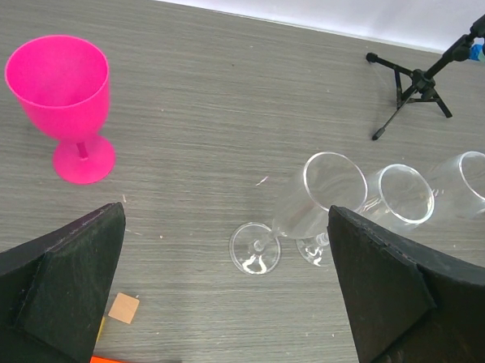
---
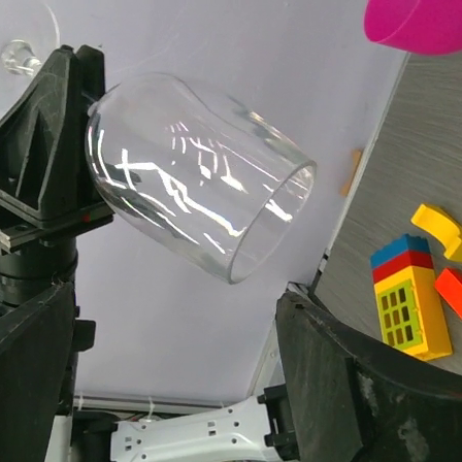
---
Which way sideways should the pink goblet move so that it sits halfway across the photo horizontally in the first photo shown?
right

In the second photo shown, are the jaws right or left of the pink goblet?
left

